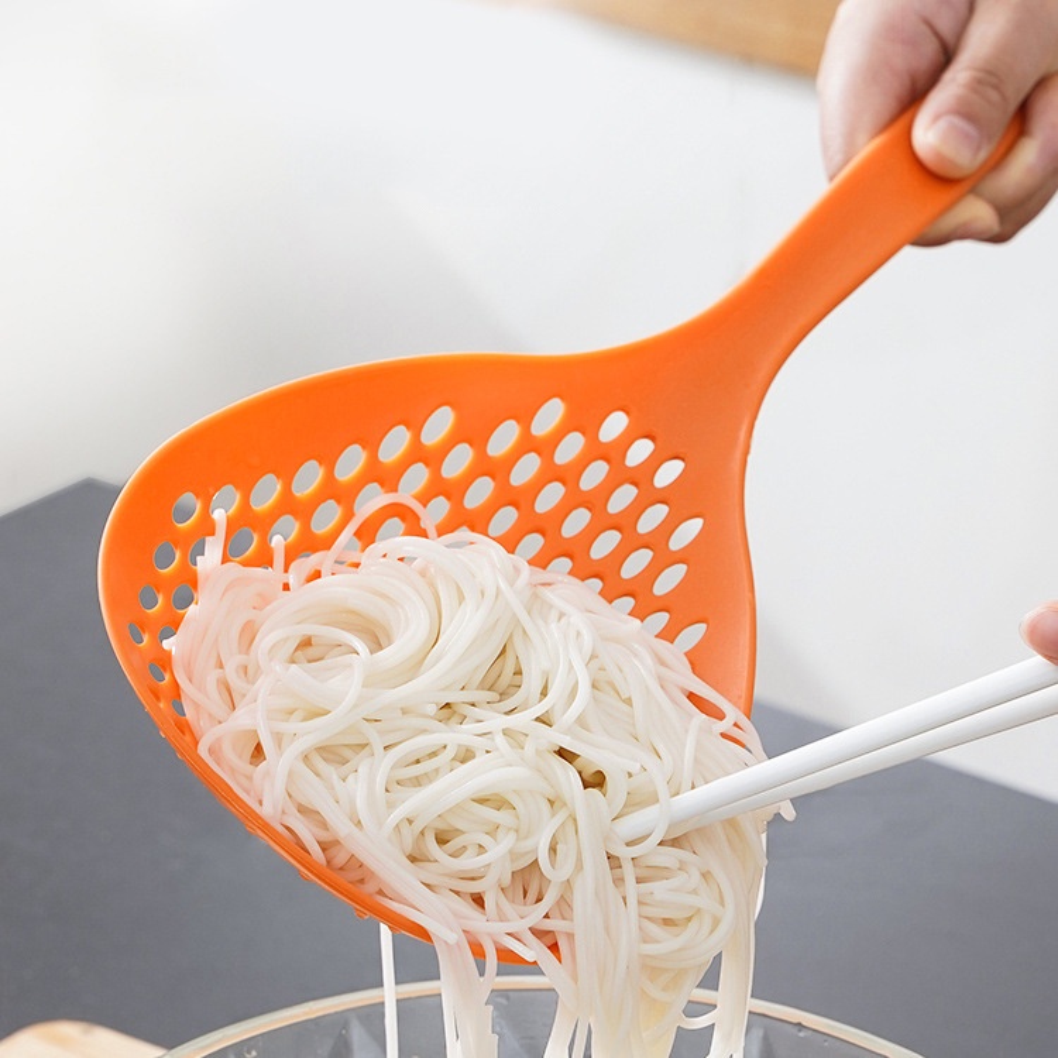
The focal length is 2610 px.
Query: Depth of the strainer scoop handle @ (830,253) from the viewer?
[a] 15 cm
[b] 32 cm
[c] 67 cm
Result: c
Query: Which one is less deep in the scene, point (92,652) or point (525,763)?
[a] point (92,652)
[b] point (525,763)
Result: b
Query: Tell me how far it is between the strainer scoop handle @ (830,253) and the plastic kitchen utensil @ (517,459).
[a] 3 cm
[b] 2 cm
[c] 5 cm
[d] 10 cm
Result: d
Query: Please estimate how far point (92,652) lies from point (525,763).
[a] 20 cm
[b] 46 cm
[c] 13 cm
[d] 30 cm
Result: d
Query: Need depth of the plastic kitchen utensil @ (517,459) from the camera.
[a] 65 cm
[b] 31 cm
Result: a
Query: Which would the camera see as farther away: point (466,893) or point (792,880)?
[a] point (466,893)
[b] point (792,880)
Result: b
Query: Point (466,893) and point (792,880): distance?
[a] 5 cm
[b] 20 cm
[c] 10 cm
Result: b
